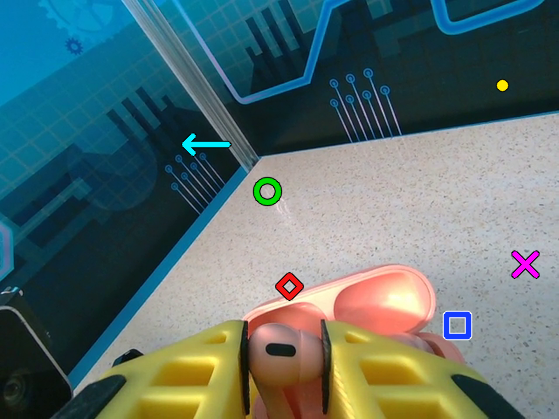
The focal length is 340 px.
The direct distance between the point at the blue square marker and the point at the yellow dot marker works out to 387 millimeters.
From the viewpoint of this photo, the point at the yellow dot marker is 515 millimeters away.
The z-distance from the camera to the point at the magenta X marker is 348 millimeters.
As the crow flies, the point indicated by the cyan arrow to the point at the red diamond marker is 495 millimeters.
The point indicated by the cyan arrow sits 831 millimeters from the camera.
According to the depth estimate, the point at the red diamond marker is 502 millimeters from the camera.
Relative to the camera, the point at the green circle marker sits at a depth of 749 millimeters.
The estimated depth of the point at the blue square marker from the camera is 340 millimeters.
